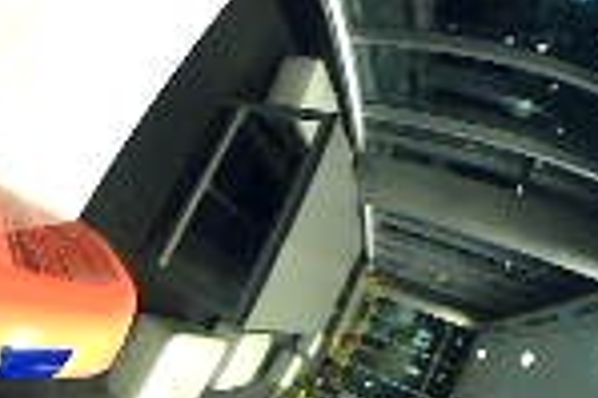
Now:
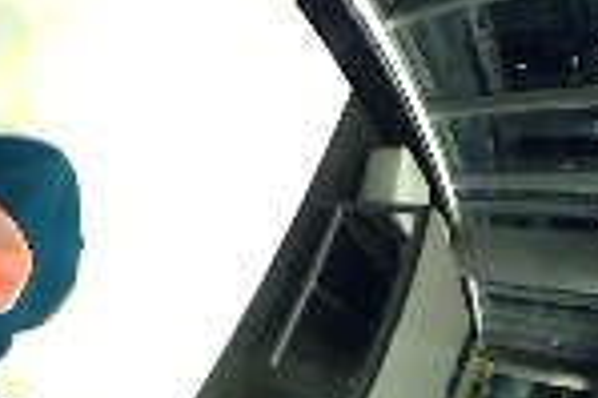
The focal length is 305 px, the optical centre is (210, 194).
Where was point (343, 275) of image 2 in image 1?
[237, 177]
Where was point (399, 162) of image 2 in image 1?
[311, 73]
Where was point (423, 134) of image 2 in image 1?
[341, 55]
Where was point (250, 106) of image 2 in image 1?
out of view
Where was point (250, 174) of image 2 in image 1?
[115, 7]
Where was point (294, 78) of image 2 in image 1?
out of view
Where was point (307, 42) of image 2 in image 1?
out of view
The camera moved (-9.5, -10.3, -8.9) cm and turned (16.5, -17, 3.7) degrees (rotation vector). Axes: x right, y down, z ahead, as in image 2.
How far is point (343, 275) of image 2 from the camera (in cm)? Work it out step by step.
Same point in image 1: (237, 177)
Lens distortion: too large to triangulate
Depth by eye ≈ 183.7 cm
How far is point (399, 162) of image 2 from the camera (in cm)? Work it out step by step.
Same point in image 1: (311, 73)
Lens distortion: too large to triangulate
Depth by eye ≈ 177.7 cm
